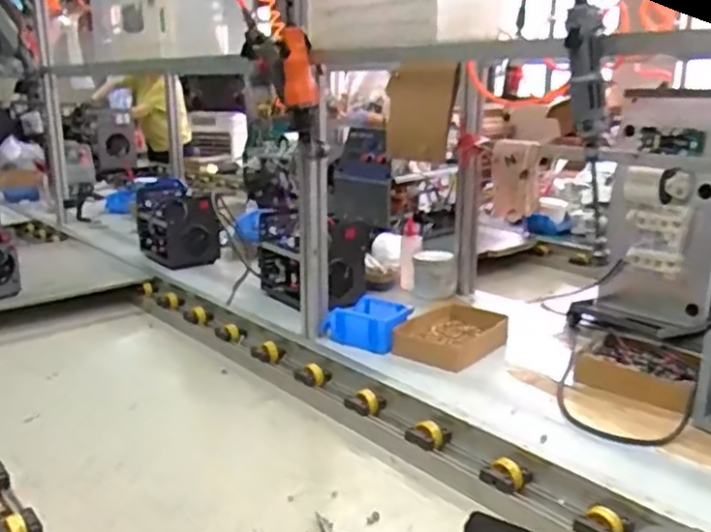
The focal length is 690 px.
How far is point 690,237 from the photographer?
133.2 cm

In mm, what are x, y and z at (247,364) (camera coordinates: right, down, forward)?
(-216, 197, 1374)

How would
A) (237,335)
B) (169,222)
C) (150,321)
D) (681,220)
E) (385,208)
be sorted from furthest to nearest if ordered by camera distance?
(385,208)
(169,222)
(150,321)
(237,335)
(681,220)

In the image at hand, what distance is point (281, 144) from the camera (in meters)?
2.662

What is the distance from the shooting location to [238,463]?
106.4 cm

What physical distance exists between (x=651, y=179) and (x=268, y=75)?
2.429 feet

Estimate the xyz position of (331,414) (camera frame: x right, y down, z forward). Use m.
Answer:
(-0.041, 0.255, 1.177)

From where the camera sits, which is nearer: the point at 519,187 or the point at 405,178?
the point at 519,187

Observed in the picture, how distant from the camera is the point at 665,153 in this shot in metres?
1.317

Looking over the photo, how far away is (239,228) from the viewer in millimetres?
2008

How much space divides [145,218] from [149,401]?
2.439 feet

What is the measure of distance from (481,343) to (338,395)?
28.8cm

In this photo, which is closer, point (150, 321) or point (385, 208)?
point (150, 321)

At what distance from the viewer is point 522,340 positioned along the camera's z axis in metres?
1.399

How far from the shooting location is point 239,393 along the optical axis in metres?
1.275

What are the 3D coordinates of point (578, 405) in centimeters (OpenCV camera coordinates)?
(34.6, 21.7, 106.5)

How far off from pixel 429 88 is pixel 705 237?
2.274 feet

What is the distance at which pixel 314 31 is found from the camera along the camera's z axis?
116.0 cm

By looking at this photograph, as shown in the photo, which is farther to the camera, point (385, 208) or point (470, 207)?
point (385, 208)

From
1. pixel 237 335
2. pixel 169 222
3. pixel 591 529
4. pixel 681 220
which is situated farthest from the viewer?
pixel 169 222

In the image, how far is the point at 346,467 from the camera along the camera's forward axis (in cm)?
104.1

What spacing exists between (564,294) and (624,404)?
0.582 metres

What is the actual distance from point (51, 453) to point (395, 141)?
105.4 centimetres
